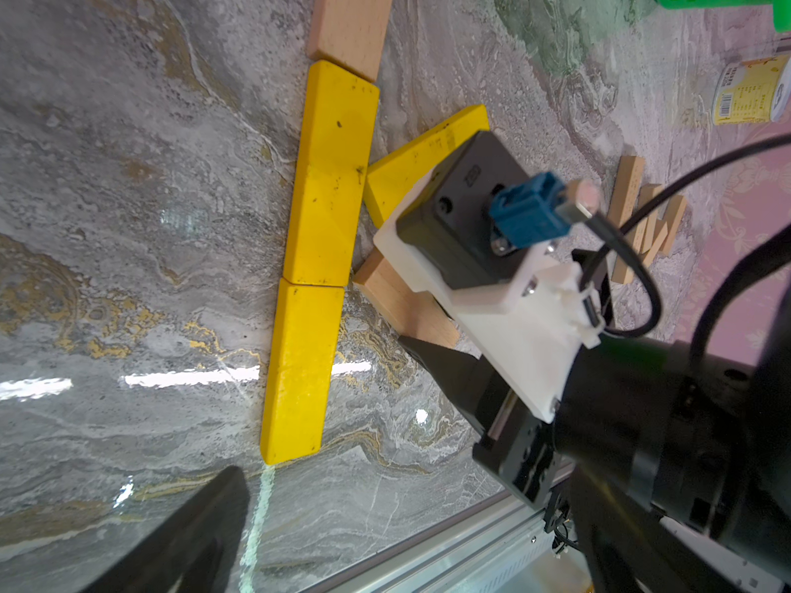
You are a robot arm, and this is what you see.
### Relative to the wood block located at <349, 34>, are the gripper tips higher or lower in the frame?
lower

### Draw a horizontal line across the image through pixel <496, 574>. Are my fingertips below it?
no

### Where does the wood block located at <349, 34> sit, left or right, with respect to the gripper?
left

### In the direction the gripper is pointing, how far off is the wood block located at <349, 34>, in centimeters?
11.1 centimeters

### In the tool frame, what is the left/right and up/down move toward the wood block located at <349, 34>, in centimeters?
left 2.5 centimeters, up 11.5 centimeters

